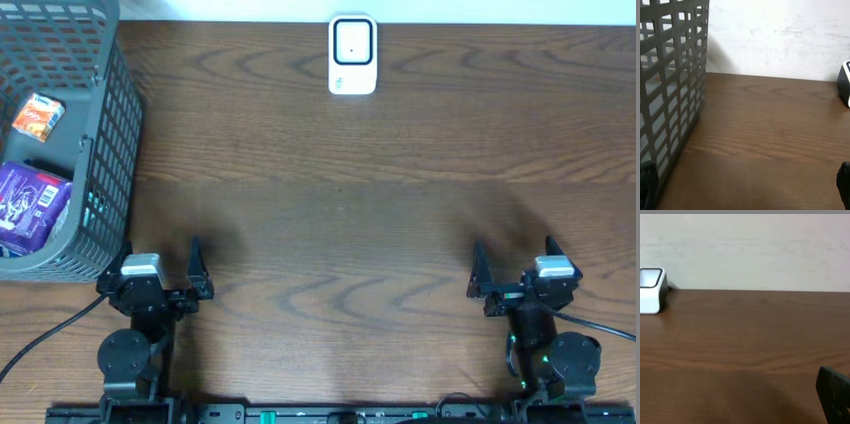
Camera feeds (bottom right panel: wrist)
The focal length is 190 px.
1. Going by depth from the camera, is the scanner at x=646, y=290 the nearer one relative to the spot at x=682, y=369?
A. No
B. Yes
A.
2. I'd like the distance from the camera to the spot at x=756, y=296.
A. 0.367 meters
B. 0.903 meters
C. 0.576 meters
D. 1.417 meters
C.
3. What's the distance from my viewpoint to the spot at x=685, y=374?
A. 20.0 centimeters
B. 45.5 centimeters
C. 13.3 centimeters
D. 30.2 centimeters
D.
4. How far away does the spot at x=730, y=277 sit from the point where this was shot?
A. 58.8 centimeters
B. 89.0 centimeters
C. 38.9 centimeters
A.
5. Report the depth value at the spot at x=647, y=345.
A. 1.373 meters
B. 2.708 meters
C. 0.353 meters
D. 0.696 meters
C.
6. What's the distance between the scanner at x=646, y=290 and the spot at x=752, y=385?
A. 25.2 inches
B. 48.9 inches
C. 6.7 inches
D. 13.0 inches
D.
